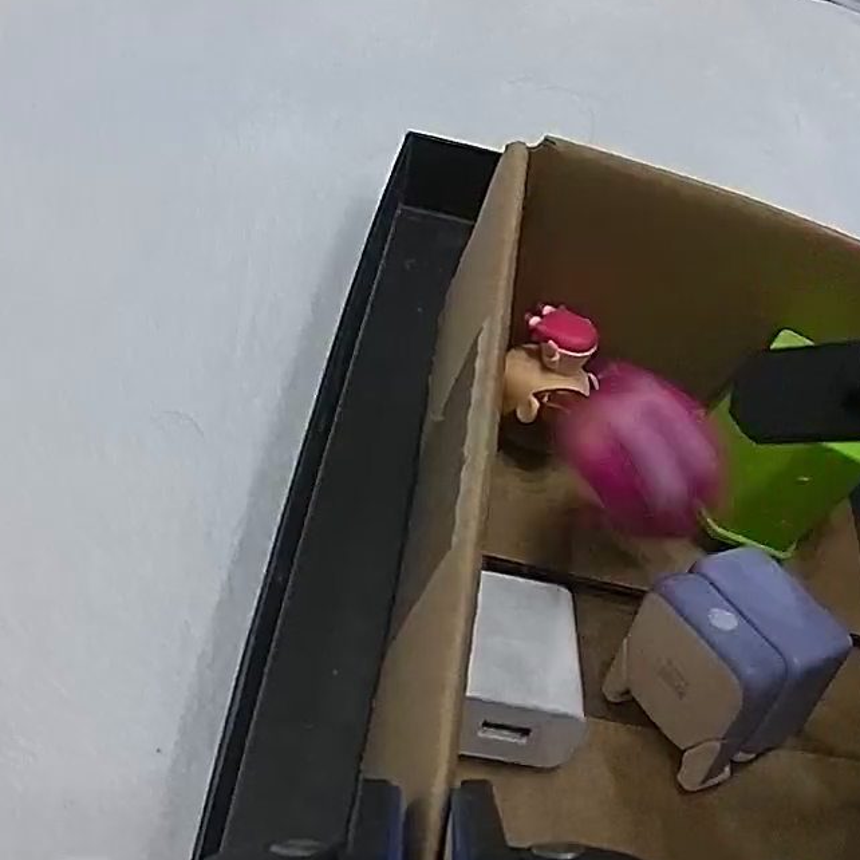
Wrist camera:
Taking the white charger block at (524, 714) as reference, does the lilac cube toy lie to the right or left of it in the picture? -> right
Is the lilac cube toy skinnier than 1.4 inches? -> No
